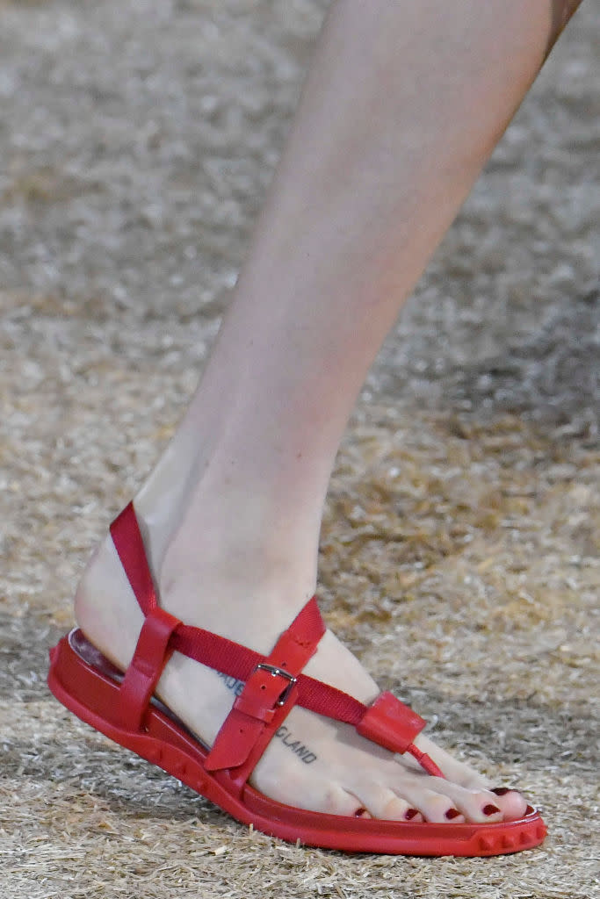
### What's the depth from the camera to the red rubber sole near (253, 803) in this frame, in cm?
89.9 cm

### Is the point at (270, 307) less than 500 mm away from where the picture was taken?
No

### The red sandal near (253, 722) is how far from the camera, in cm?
89.9 cm

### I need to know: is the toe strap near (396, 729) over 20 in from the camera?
Yes

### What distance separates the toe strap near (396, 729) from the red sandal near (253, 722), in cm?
7.2 cm

